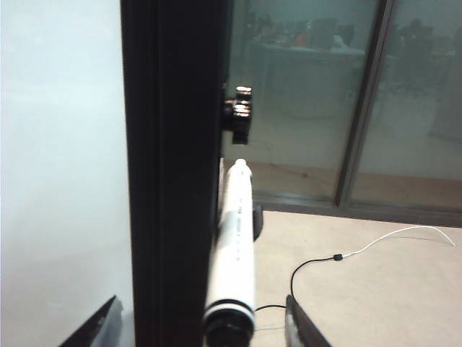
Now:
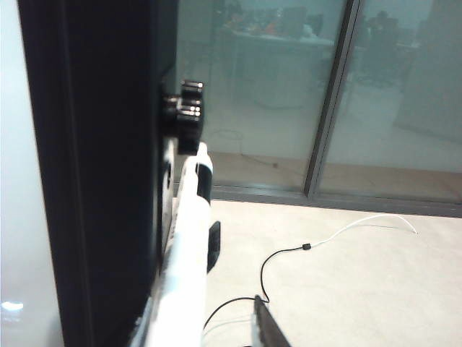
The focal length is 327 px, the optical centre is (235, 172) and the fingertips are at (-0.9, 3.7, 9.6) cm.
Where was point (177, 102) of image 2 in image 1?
[232, 103]
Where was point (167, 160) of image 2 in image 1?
[223, 149]
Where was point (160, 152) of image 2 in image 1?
[219, 141]
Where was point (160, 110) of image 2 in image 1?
[221, 108]
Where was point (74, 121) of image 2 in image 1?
[159, 115]
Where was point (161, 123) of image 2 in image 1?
[221, 118]
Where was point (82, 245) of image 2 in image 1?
[158, 211]
